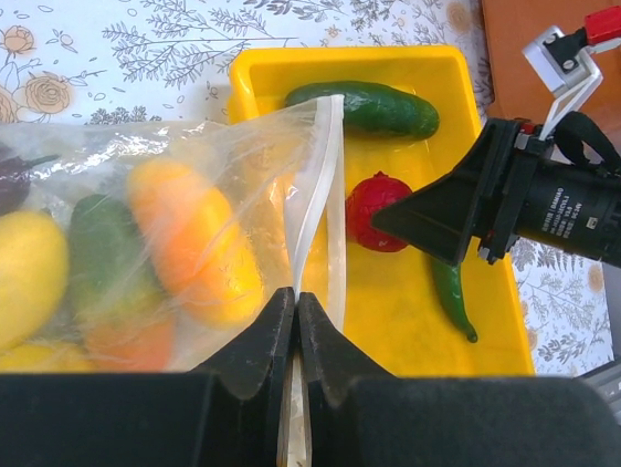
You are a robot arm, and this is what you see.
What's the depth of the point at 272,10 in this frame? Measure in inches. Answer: 15.6 inches from the camera.
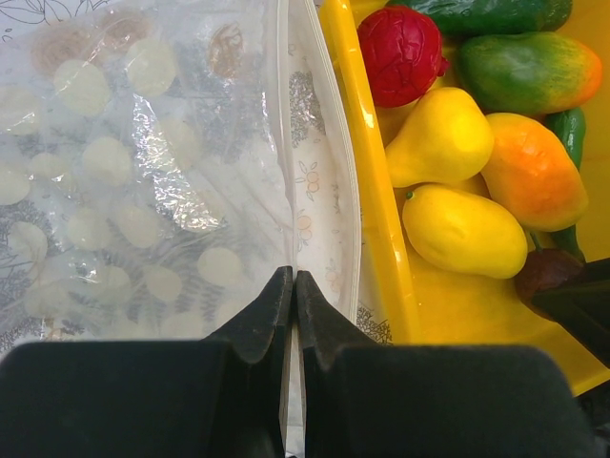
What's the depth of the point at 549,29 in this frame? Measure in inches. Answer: 12.0 inches from the camera.
